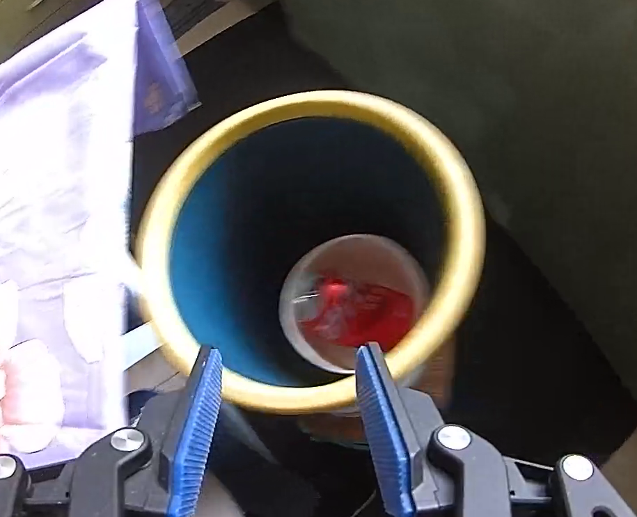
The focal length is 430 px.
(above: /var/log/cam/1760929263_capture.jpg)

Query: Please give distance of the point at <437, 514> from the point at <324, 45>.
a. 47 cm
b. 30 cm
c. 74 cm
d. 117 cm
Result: d. 117 cm
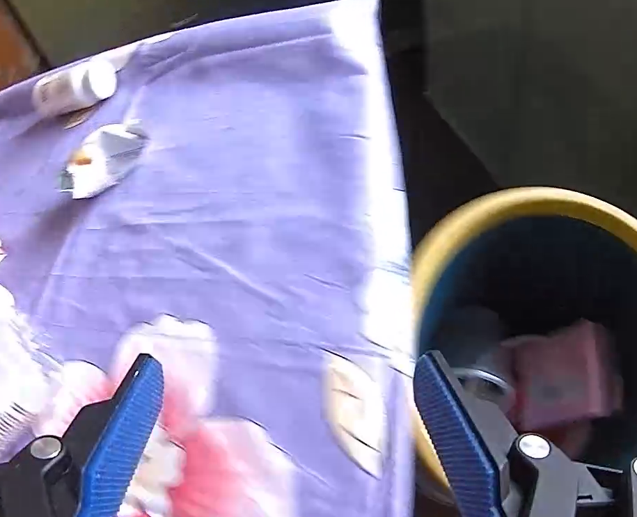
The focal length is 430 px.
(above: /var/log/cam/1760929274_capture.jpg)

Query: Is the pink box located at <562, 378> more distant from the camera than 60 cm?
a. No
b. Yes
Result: a. No
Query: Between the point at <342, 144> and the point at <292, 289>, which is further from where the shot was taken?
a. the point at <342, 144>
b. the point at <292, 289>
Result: a. the point at <342, 144>
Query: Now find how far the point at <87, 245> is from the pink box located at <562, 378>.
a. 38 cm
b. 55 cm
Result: a. 38 cm
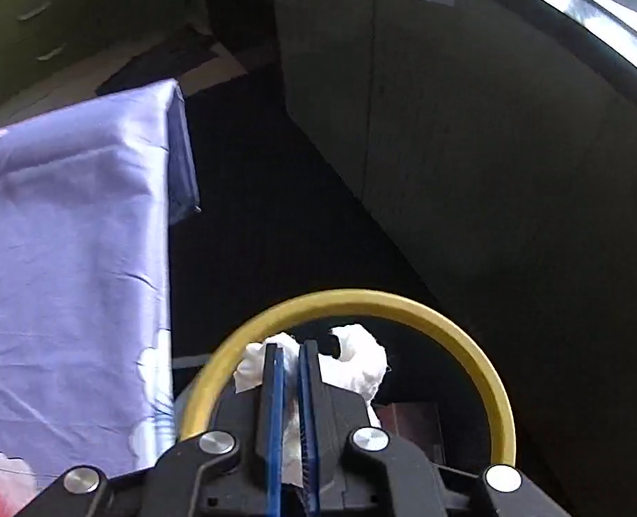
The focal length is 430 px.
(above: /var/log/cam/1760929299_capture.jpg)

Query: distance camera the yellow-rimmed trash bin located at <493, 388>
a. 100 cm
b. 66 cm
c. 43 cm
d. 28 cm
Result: d. 28 cm
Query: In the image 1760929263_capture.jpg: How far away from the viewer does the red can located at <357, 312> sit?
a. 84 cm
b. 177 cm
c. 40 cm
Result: c. 40 cm
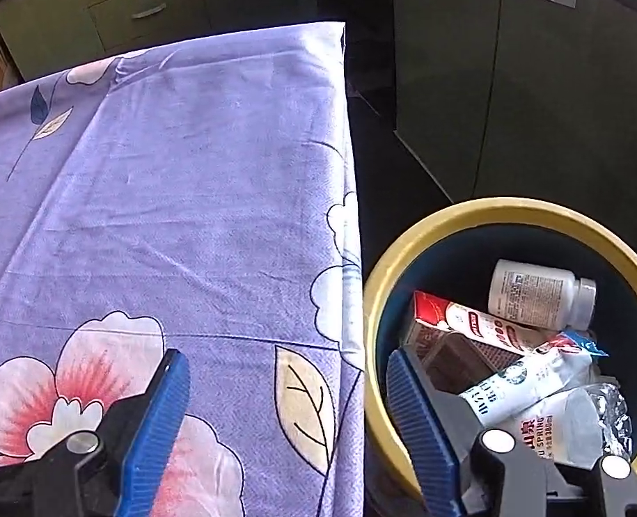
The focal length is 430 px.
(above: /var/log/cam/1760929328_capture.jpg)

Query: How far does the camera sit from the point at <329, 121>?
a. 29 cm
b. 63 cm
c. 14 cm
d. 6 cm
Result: a. 29 cm
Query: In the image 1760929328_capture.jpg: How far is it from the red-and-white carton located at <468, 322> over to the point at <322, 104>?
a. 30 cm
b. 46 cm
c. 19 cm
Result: c. 19 cm
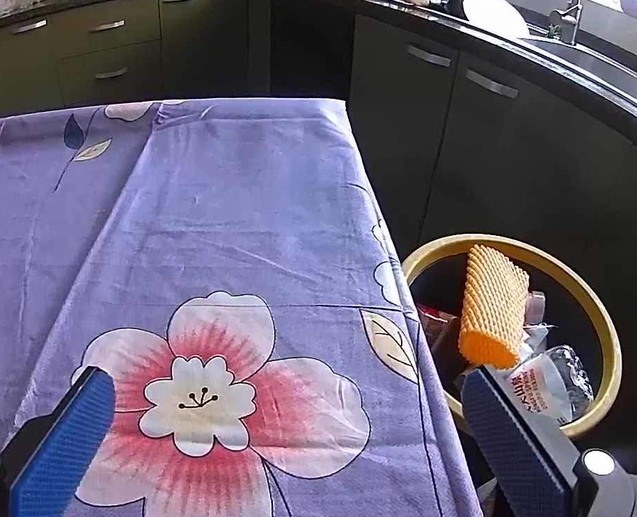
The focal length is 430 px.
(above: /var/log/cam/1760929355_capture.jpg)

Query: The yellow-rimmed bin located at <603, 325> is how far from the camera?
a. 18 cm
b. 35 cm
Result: b. 35 cm
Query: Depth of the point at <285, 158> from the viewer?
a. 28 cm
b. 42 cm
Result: b. 42 cm
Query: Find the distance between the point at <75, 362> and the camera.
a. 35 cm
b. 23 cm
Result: b. 23 cm
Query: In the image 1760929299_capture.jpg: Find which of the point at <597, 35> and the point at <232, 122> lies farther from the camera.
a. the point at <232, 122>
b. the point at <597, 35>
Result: a. the point at <232, 122>
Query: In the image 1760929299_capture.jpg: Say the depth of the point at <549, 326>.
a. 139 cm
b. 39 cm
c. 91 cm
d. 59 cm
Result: d. 59 cm
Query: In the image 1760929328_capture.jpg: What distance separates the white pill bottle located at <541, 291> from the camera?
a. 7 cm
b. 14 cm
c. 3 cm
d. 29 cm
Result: d. 29 cm
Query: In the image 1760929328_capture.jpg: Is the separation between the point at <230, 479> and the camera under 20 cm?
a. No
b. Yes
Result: b. Yes
